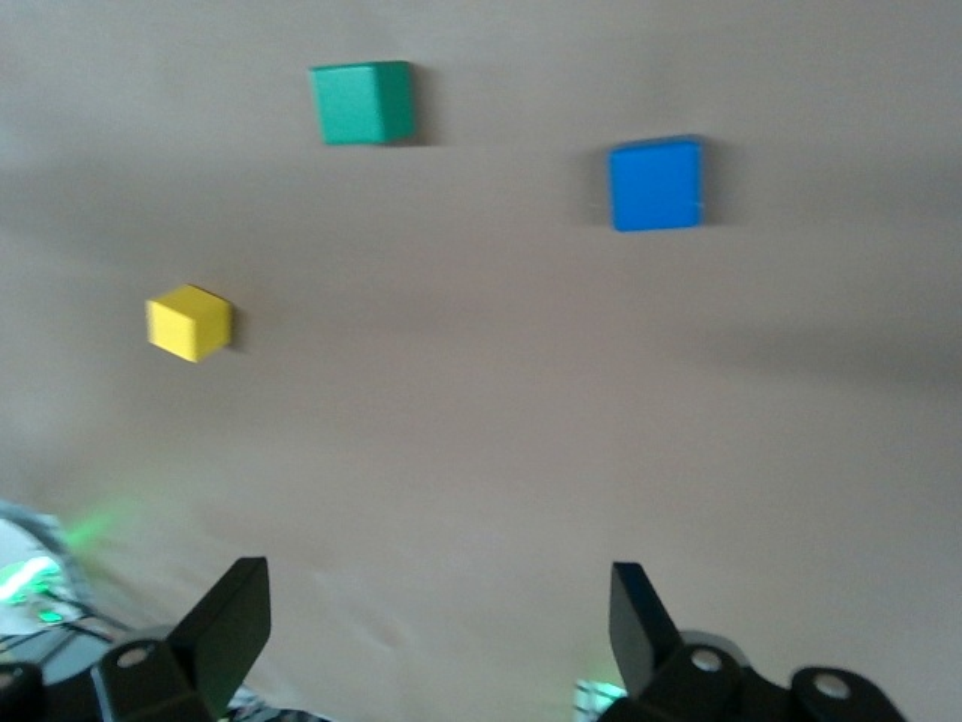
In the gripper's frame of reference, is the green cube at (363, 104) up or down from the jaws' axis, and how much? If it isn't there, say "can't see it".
up: 203 mm
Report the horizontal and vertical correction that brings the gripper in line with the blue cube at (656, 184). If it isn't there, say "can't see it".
right: 115 mm, up: 145 mm
